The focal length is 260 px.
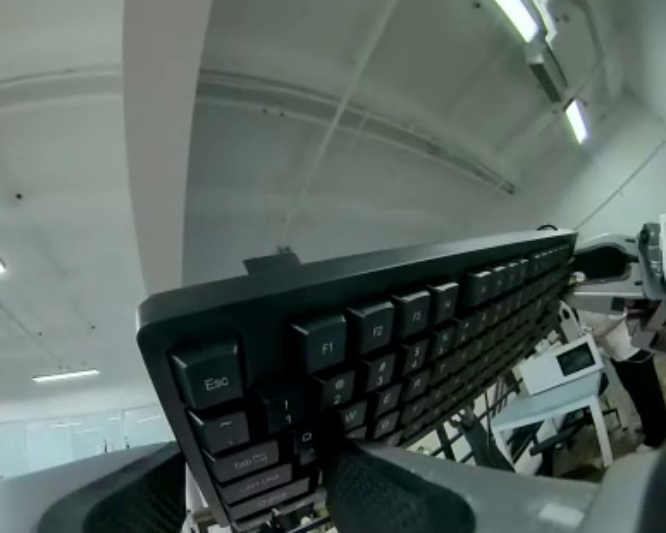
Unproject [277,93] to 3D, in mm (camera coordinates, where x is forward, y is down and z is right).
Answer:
(1911, -1384, -362)

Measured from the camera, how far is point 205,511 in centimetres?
69.0

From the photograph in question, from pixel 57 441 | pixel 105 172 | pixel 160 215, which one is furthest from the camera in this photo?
pixel 57 441

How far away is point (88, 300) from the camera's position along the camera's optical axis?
264.5 centimetres

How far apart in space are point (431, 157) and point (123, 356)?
20.556ft

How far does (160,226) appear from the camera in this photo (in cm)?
96.0

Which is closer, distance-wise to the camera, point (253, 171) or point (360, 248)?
point (253, 171)

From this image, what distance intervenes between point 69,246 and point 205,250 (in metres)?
1.639

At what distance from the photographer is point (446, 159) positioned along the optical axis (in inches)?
135.39

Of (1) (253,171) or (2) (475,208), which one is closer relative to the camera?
(1) (253,171)

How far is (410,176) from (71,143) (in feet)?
12.014

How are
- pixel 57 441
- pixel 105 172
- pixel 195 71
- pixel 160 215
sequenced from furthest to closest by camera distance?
pixel 57 441, pixel 105 172, pixel 160 215, pixel 195 71

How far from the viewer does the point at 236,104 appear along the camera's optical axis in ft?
5.980

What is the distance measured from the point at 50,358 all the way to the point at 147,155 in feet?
18.143

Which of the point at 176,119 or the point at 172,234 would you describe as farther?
the point at 172,234

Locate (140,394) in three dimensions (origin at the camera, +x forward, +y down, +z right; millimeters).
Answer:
(3925, 2583, -3841)

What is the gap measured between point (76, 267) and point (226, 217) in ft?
6.635

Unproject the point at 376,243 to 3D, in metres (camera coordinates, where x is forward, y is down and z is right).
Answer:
(4.312, -0.372, 0.685)

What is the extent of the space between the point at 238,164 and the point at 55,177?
1.717 metres

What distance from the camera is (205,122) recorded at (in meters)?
1.844

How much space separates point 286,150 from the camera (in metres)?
2.413

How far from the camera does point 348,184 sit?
3.143 m

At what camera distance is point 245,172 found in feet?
7.897
